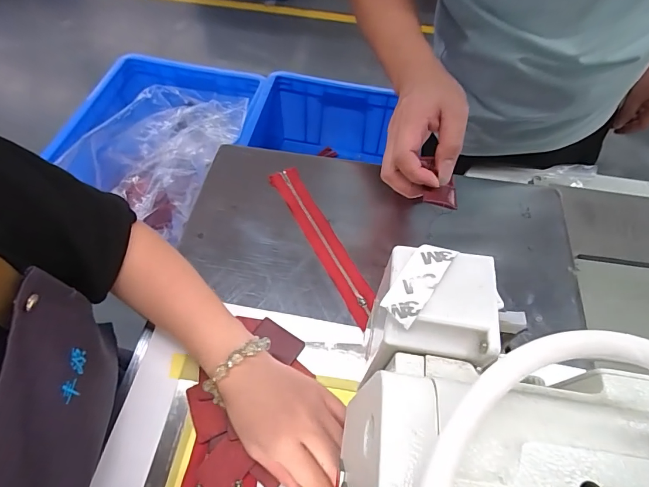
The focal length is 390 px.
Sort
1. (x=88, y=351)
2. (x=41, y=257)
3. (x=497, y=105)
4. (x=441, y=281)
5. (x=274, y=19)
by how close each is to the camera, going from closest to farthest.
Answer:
(x=441, y=281) → (x=41, y=257) → (x=88, y=351) → (x=497, y=105) → (x=274, y=19)

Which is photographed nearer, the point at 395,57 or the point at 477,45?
the point at 395,57

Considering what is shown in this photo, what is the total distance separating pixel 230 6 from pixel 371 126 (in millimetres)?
1792

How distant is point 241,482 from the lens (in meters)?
0.330

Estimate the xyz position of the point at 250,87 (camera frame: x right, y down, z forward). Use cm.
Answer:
(-17.4, -36.9, 91.7)

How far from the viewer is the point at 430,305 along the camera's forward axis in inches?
6.13

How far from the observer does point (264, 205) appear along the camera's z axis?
1.607 ft

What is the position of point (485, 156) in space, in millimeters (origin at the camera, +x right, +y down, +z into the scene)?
(264, -143, 638)

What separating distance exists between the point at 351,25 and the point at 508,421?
2.392m

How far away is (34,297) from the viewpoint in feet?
0.813

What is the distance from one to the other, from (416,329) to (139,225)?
321mm

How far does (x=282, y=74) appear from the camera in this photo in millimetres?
893

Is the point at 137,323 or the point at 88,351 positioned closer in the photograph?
the point at 88,351

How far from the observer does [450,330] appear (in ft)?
0.510

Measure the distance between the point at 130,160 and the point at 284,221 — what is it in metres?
0.533

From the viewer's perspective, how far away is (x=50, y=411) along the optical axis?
260 mm

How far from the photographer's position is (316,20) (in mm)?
2199

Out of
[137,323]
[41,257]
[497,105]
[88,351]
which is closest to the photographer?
[41,257]

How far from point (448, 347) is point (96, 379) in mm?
291

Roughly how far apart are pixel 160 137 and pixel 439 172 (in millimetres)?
672

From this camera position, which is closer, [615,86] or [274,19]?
[615,86]

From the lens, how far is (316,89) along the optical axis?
35.56 inches

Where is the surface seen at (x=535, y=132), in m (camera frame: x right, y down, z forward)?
(0.315, -0.165, 0.578)
